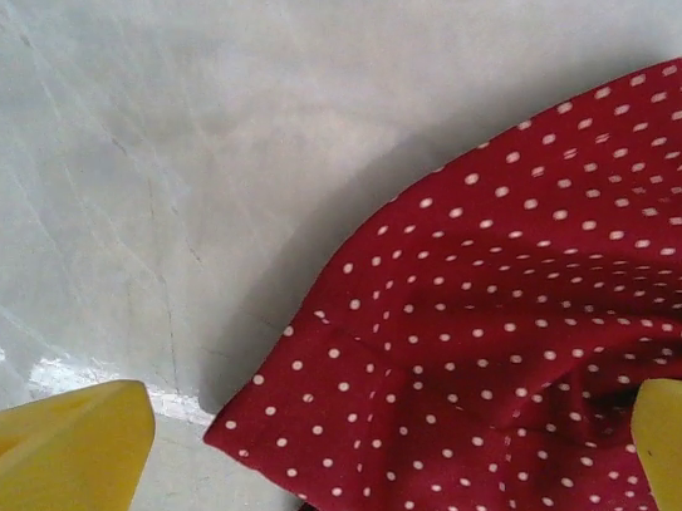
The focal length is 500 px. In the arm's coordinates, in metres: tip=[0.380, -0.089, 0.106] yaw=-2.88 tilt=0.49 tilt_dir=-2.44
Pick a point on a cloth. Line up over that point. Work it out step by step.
Cloth: at (455, 372)
Spot straight below the gripper: (280, 269)
Gap right in the picture ≈ 0.055 m
Gap up in the picture ≈ -0.041 m
Picture right, in the arm's axes = (cos(yaw), sin(yaw)) = (cos(-2.88), sin(-2.88)) = (-0.966, -0.259)
Picture up, in the arm's axes = (-sin(yaw), cos(yaw)) = (0.259, -0.966)
Move = gap right * picture right + gap up * picture up = 0.055 * (-0.966, -0.259) + (-0.041) * (0.259, -0.966) = (-0.064, 0.025) m
Goal = tip + move = (0.380, -0.089) + (-0.064, 0.025) = (0.316, -0.064) m
Distance to move = sqrt((-0.064)^2 + 0.025^2) = 0.069 m
Lined up before moving (within 0.02 m)? 0.069 >= 0.02, so no
